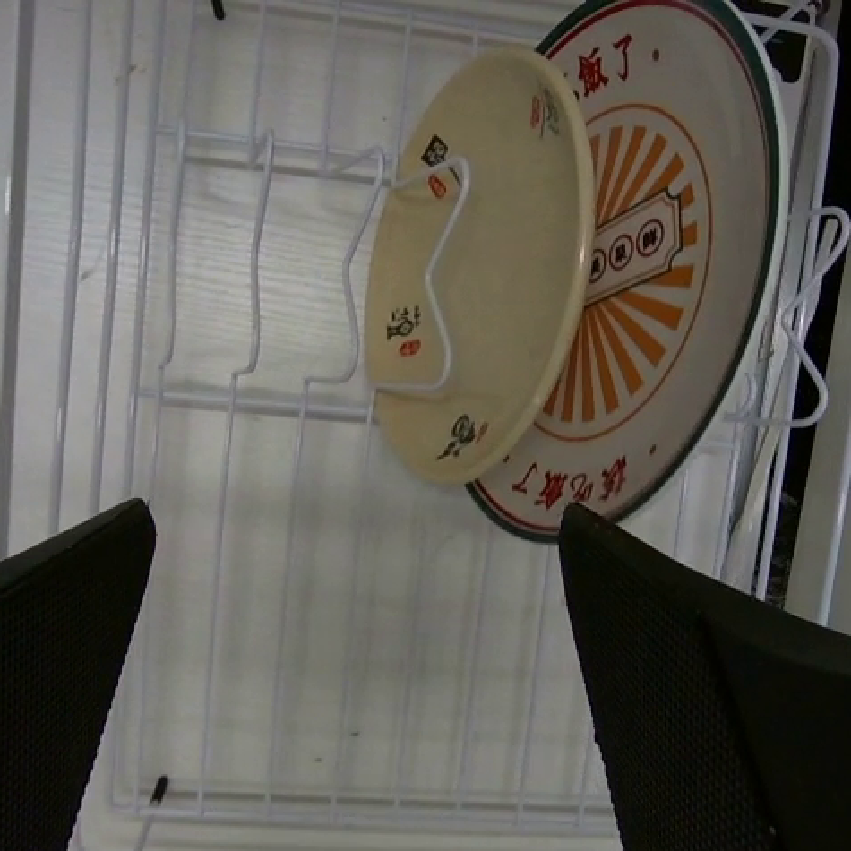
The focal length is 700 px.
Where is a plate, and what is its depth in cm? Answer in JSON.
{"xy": [511, 273], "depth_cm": 23.4}
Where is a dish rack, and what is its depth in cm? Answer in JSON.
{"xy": [352, 663], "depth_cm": 34.5}
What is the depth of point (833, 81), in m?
0.335
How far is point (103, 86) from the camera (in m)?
0.311
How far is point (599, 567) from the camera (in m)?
0.120
